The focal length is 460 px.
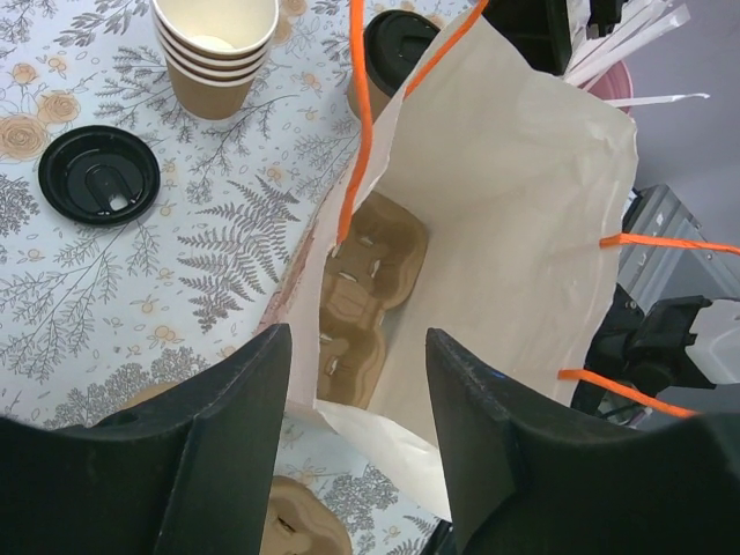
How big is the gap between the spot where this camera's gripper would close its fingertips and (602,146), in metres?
0.188

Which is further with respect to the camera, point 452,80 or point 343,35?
point 343,35

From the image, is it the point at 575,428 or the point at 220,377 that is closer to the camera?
the point at 575,428

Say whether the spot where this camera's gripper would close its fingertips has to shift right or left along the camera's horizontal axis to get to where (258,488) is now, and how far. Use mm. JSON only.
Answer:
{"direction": "left", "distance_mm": 23}

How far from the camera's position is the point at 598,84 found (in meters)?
0.444

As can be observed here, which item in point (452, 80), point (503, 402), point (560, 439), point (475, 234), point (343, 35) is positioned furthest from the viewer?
point (343, 35)

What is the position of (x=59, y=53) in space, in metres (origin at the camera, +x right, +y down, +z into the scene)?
(-0.267, -0.202, 0.397)

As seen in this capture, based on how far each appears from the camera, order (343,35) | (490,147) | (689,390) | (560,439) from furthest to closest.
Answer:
(689,390) → (343,35) → (490,147) → (560,439)

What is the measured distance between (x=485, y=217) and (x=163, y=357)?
290 millimetres

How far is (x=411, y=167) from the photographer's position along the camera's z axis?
0.354 m

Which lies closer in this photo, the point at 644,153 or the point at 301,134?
the point at 301,134

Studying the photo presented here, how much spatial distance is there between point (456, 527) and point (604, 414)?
537 mm

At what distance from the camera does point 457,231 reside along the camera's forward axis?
385 millimetres

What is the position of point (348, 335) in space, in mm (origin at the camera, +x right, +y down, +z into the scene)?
(-11, 49, 414)

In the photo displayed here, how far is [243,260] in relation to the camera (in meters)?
0.425

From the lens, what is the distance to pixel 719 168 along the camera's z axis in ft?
1.939

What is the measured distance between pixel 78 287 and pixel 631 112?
683 millimetres

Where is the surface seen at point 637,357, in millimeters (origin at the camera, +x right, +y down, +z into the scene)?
(285, 78, 463)

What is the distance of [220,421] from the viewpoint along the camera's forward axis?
77 millimetres

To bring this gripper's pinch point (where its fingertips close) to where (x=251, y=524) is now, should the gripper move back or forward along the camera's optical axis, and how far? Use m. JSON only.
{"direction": "back", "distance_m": 0.050}

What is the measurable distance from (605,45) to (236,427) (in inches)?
19.16

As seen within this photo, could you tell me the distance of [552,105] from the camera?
9.62 inches

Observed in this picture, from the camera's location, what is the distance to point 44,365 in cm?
35.6

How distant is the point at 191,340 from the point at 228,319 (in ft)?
0.119

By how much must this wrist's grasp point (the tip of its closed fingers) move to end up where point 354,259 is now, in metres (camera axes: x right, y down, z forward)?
(-0.005, -0.040, 0.305)

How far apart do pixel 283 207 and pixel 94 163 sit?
16.8cm

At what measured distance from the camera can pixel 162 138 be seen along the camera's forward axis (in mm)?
417
